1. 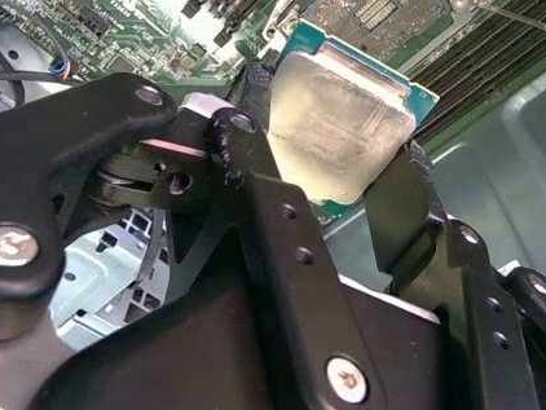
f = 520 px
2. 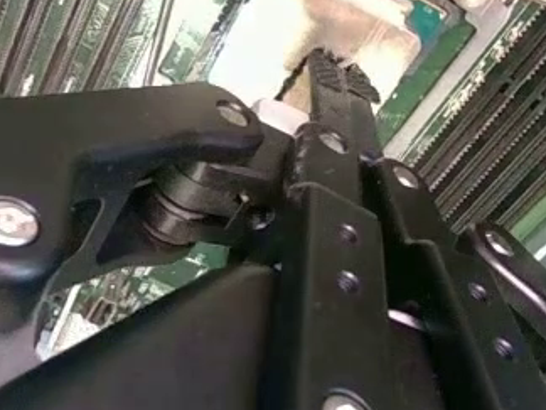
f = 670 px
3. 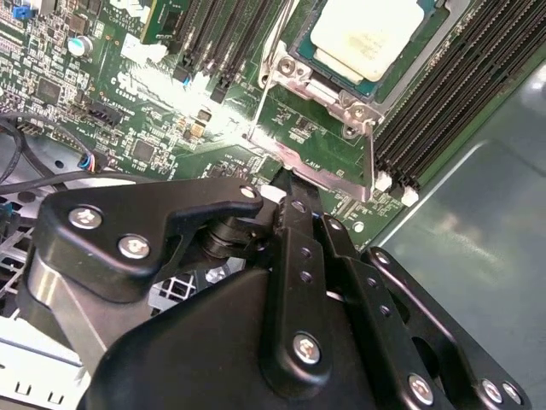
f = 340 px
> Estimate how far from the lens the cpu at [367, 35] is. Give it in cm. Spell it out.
sixteen centimetres
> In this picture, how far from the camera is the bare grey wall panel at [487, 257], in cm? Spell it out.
twenty-three centimetres
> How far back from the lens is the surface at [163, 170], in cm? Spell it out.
twenty-one centimetres
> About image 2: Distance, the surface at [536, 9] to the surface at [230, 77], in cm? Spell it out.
eight centimetres
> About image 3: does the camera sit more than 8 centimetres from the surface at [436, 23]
yes
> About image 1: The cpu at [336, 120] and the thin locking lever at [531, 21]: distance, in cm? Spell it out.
seventeen centimetres
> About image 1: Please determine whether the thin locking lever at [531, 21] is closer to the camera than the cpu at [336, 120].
no
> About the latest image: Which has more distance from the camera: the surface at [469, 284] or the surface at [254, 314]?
the surface at [469, 284]
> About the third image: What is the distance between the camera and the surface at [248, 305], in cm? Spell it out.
seven centimetres
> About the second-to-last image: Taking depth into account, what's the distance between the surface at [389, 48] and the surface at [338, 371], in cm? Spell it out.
eleven centimetres
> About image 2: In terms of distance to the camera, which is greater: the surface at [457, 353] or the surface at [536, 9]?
the surface at [536, 9]
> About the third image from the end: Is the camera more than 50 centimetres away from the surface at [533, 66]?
no
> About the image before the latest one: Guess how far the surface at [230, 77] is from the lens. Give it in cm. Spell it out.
seventeen centimetres
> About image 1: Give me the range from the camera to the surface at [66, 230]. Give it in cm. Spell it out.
nine centimetres
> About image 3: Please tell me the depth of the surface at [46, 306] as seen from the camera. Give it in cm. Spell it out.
seven centimetres
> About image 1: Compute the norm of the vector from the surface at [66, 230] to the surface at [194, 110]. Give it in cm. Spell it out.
four centimetres
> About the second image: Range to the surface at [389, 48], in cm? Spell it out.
sixteen centimetres
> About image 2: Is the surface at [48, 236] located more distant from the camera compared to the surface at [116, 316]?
no
